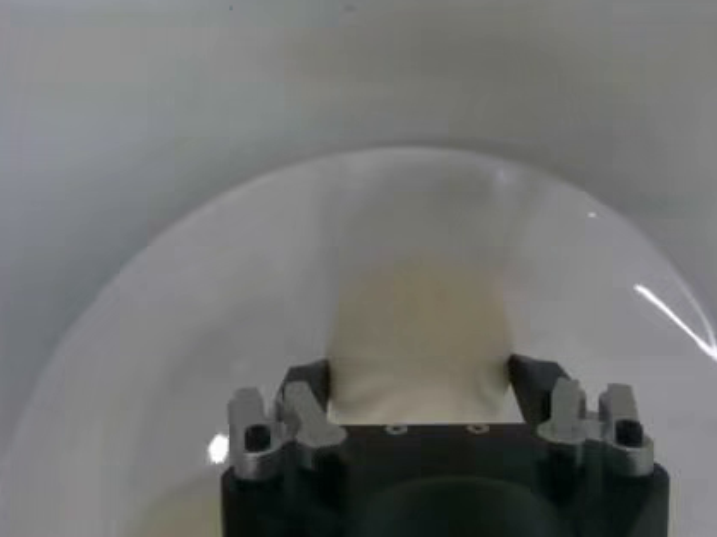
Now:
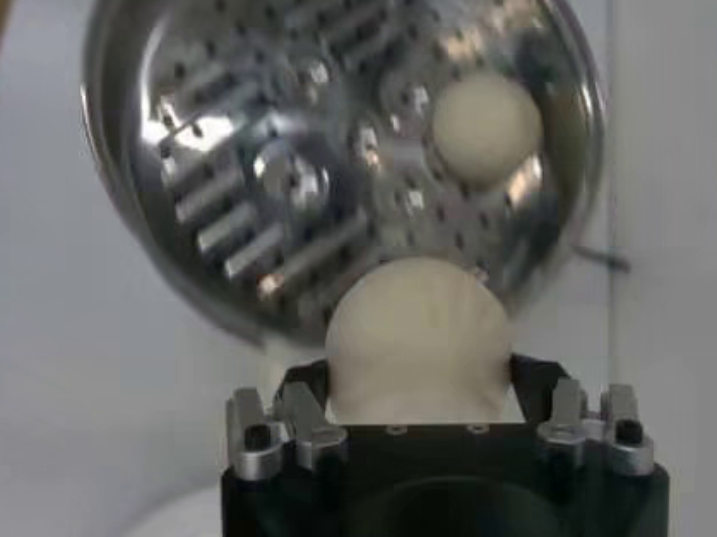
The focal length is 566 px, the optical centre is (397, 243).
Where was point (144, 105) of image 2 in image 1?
out of view
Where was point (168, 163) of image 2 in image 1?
out of view
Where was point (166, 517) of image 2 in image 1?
[197, 259]
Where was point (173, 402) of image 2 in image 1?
[169, 68]
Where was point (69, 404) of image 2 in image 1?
out of view
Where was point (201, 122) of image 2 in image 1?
out of view
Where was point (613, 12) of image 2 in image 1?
out of view
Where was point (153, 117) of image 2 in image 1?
out of view
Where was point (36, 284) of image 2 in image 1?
out of view
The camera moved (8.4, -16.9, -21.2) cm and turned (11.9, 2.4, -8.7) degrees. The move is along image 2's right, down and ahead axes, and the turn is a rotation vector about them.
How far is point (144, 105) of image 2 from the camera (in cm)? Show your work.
Match in image 1: out of view, so can't triangulate
Estimated depth ~ 35.1 cm
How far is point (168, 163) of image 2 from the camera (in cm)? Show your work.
Match in image 1: out of view, so can't triangulate
Estimated depth ~ 35.1 cm
